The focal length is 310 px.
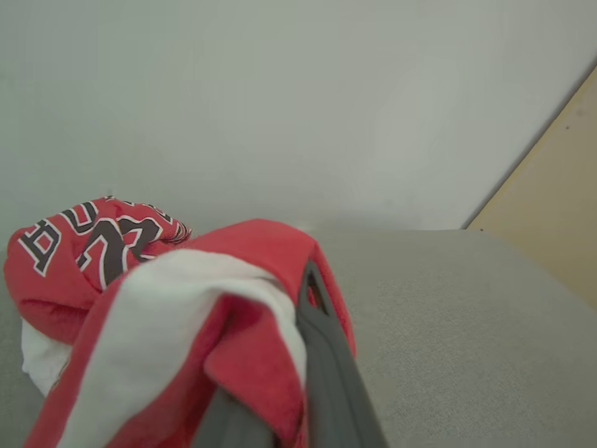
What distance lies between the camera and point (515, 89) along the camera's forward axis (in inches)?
29.44

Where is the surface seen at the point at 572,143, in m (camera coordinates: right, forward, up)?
(0.667, 0.736, 0.197)

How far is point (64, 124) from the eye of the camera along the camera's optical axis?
43.5cm

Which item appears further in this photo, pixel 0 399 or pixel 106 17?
pixel 106 17

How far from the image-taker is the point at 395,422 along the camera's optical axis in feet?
0.813

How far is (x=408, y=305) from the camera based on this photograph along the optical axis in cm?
38.9

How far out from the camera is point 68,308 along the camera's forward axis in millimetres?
175

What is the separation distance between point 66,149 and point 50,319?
383mm

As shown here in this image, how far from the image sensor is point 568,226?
0.741m

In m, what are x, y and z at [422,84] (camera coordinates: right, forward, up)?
(0.251, 0.636, 0.282)

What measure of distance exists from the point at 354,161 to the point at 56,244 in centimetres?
59.6

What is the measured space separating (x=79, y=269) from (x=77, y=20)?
37.0cm

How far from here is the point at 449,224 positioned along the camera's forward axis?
3.419ft

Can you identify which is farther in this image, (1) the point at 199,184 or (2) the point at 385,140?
(2) the point at 385,140

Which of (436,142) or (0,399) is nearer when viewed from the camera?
(0,399)

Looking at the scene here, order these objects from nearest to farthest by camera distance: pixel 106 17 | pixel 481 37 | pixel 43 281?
pixel 43 281
pixel 106 17
pixel 481 37

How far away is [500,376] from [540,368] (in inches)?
3.09

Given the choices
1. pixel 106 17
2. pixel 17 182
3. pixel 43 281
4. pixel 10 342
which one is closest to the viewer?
pixel 43 281

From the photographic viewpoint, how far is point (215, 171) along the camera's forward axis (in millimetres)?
576

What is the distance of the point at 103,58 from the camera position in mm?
411

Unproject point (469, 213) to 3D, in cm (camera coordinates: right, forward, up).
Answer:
(58.5, 104.3, 3.7)

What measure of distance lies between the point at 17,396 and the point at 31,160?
1.243 feet

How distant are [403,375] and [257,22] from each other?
50.1cm
